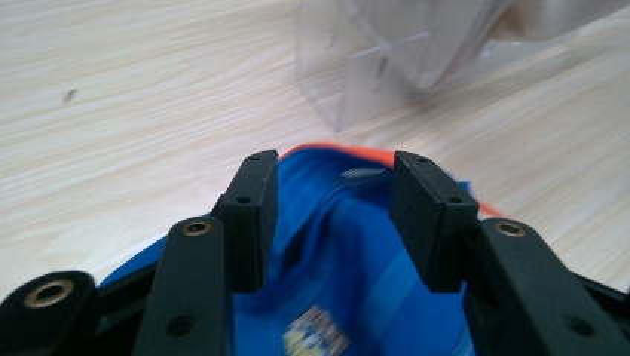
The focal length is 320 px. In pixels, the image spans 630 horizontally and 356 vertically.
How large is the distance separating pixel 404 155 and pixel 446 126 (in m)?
0.177

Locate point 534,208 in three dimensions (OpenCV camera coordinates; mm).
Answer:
(152, 21, 222)

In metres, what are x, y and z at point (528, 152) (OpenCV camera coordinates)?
(0.167, -0.021, 0.251)

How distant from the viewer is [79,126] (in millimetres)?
238

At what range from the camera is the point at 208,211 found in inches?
8.08

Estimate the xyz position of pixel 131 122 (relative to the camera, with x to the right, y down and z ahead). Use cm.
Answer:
(-13.9, -4.3, 24.3)

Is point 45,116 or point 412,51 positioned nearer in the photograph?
point 412,51

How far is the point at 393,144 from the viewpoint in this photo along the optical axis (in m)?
0.246

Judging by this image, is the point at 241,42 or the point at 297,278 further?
the point at 241,42

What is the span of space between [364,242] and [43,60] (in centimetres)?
31.7

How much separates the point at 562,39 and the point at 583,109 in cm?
10.2

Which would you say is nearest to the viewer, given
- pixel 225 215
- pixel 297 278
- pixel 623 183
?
pixel 225 215

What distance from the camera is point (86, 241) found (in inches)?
7.46

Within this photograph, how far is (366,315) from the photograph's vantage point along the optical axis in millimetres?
142

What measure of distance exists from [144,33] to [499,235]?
348mm

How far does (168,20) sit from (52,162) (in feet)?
0.604

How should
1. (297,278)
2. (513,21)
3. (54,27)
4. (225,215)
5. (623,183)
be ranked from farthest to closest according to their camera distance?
(54,27)
(623,183)
(513,21)
(297,278)
(225,215)

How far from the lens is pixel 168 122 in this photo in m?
0.245

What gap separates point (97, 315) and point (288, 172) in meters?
0.118

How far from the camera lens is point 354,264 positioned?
15.8cm

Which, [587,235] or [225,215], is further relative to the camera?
[587,235]

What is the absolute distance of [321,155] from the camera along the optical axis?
174 mm

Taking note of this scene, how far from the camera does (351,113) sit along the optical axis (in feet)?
0.774
